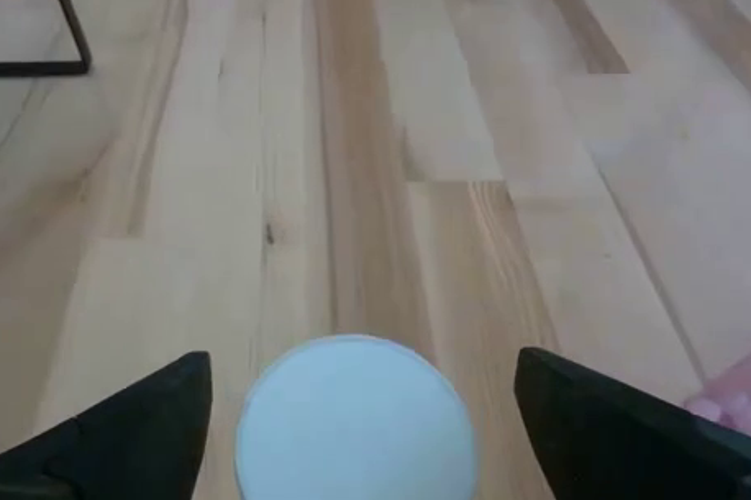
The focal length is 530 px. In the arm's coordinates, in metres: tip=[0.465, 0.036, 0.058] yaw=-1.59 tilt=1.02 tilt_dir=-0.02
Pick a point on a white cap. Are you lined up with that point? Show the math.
White cap: at (356, 450)
Going straight down, the gripper lands at: (364, 374)
Gap right in the image ≈ -0.003 m
Gap up in the image ≈ -0.017 m
Image right, in the arm's axes = (cos(yaw), sin(yaw)) = (cos(-1.59), sin(-1.59)) = (-0.019, -1.000)
Image up, in the arm's axes = (-sin(yaw), cos(yaw)) = (1.000, -0.019)
Move = gap right * image right + gap up * image up = -0.003 * (-0.019, -1.000) + (-0.017) * (1.000, -0.019) = (-0.017, 0.003) m
Goal = tip + move = (0.465, 0.036) + (-0.017, 0.003) = (0.448, 0.039) m
Distance to move = sqrt((-0.017)^2 + 0.003^2) = 0.017 m
Lined up (within 0.02 m)? 0.017 < 0.02, so yes
